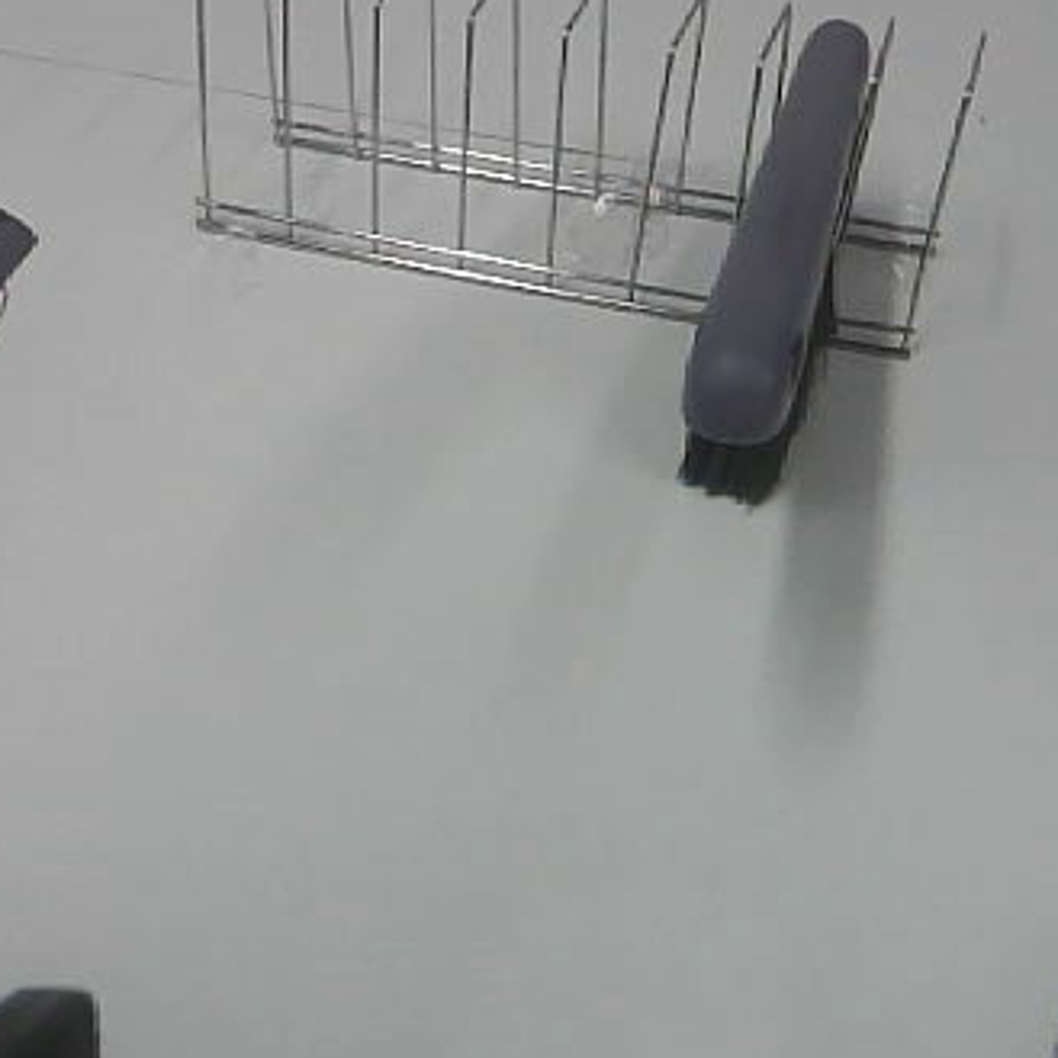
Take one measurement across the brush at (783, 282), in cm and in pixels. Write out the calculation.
True span: about 17.4 cm
Edge pixels: (708, 489), (867, 51)
Apparent span = sqrt((867 - 708)^2 + (489 - 51)^2) = 466 px
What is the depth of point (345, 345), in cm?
61.7
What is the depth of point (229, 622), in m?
0.508
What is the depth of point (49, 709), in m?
0.478
